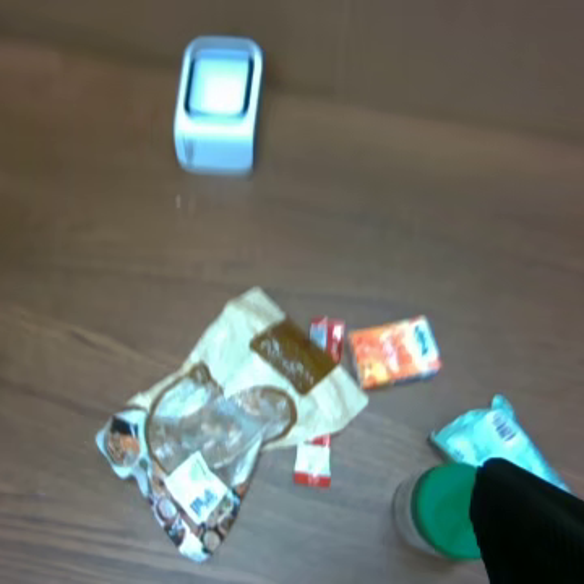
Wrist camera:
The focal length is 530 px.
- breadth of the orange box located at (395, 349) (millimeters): 52
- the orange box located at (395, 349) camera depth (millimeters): 488
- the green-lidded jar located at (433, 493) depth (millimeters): 381
